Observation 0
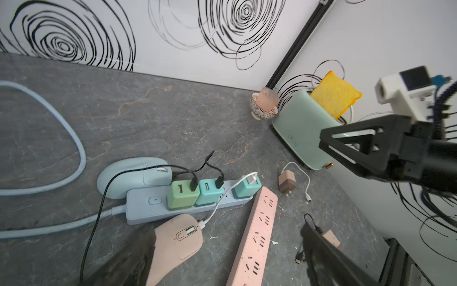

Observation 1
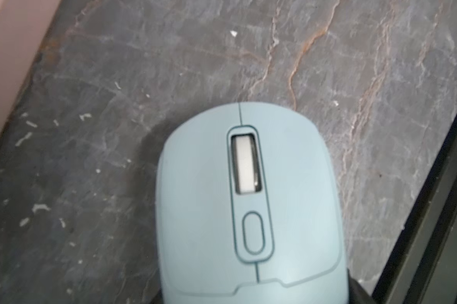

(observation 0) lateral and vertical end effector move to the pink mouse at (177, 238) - 6.9cm left, 12.6cm down
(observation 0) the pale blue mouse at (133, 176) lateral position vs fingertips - 14.7cm left
